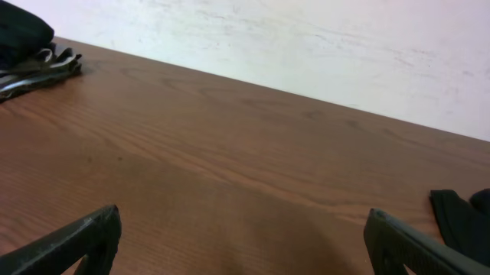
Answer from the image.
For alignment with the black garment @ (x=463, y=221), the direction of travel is right.
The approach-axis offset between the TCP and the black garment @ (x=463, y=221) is 181 mm.
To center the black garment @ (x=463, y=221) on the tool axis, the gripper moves 292 mm to the right and 167 mm down.
